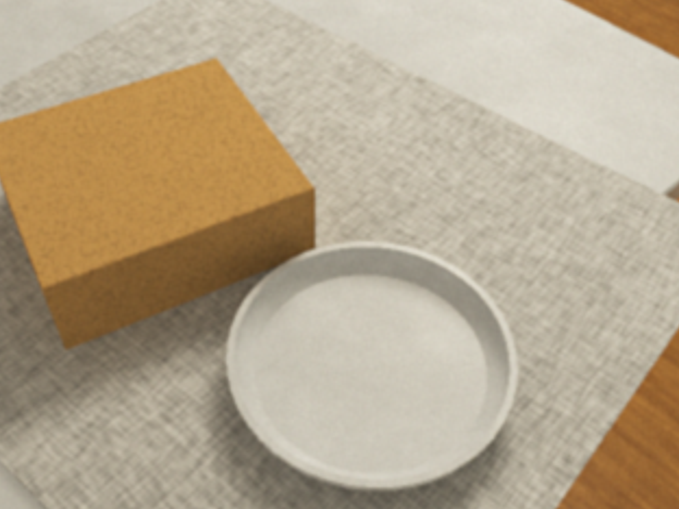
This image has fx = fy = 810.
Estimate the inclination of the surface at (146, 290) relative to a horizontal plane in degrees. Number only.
90

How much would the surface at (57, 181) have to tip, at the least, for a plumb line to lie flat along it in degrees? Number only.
90

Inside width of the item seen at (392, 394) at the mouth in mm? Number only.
146

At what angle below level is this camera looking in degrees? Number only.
49

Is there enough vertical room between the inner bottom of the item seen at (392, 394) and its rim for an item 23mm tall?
no

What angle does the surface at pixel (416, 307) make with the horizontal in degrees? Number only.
0

